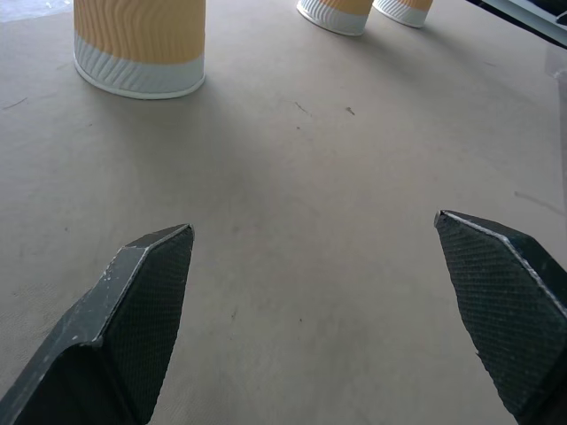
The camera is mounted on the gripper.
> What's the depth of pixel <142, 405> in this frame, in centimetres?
Around 6.8 centimetres.
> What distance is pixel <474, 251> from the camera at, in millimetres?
80 millimetres.
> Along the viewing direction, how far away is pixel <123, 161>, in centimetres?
I'd say 15.5 centimetres.
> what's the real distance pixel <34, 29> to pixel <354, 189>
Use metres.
They're about 0.207 metres apart.
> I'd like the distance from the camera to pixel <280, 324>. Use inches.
Somewhere near 4.9 inches.
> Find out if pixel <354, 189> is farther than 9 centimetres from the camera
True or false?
true
